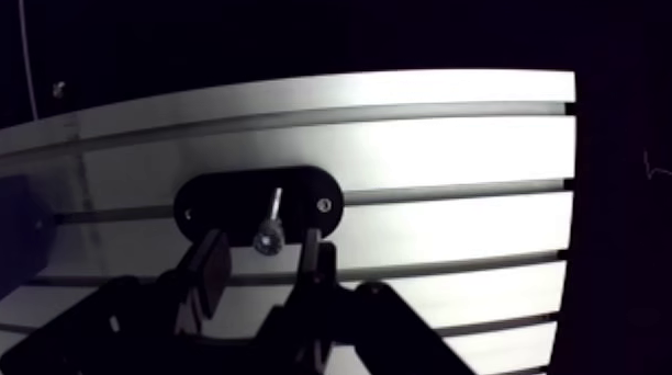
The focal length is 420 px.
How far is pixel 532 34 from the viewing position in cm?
109.4

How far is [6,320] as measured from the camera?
0.932ft

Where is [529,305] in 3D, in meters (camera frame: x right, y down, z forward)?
(0.137, 0.083, 0.267)

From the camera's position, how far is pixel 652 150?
118.2 centimetres

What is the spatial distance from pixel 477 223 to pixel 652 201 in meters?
1.440

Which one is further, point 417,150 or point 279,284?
point 279,284

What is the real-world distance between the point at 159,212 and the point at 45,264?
116 millimetres

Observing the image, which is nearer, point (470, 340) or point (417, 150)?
point (417, 150)

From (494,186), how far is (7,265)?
1.093ft

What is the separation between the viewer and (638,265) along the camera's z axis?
49.97 inches

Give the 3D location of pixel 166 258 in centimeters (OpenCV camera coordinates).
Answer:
(-11.4, 4.7, 26.3)

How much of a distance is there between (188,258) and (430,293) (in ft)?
0.554

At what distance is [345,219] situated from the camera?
0.835ft

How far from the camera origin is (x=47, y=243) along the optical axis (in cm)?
25.6

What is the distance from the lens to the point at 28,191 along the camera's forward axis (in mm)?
252

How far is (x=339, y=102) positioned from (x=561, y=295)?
206 mm

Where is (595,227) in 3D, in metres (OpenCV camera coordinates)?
(0.884, 0.129, 1.233)

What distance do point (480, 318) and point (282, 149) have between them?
17.4 centimetres

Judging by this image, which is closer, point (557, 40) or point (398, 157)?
point (398, 157)

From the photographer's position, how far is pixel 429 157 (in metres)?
0.245

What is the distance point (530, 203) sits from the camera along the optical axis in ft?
0.822
